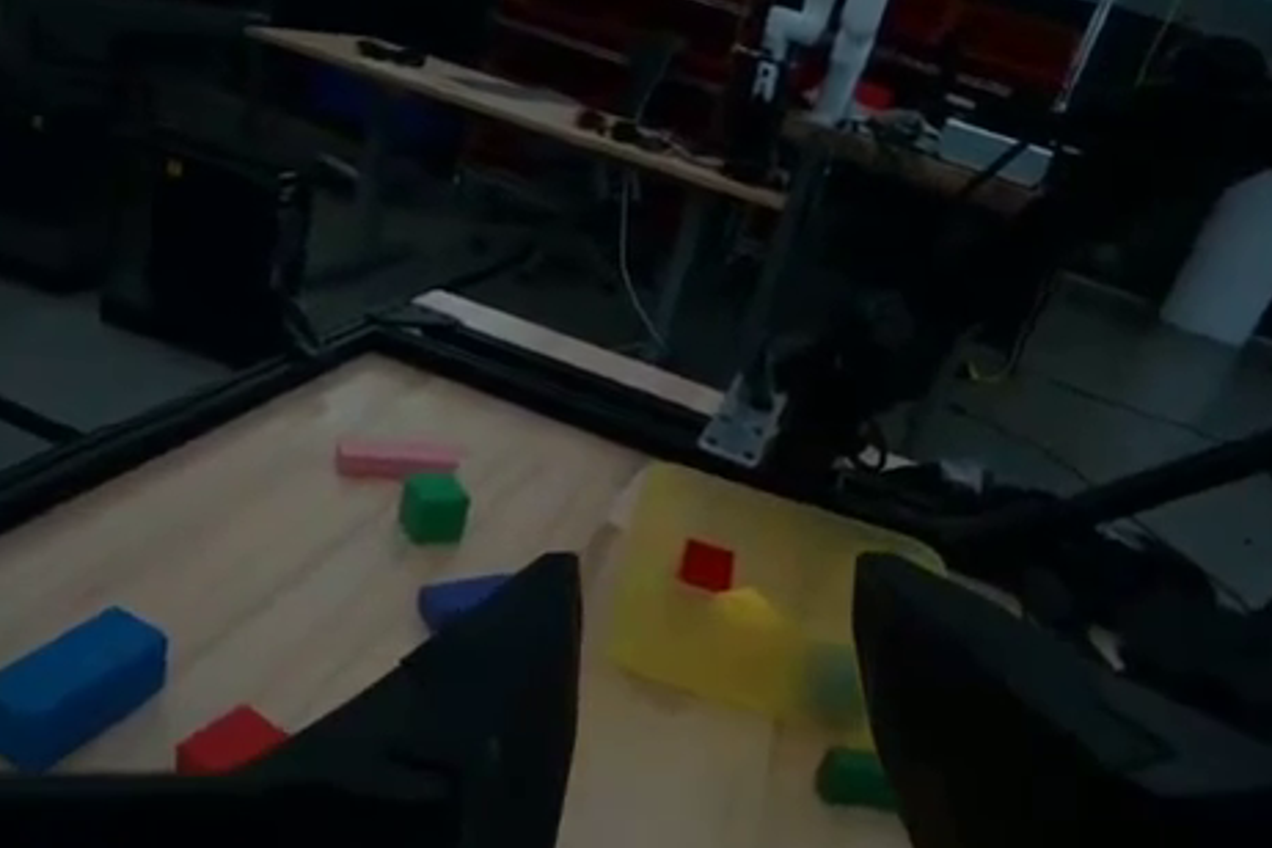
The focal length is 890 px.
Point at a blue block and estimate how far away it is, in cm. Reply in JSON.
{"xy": [89, 678], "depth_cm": 34.1}
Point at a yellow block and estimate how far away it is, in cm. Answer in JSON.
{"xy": [750, 645], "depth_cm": 45.4}
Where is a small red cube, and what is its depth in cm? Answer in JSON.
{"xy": [706, 563], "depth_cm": 53.2}
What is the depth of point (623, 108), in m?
3.352
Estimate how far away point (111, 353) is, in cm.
233.1
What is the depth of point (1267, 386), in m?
4.374
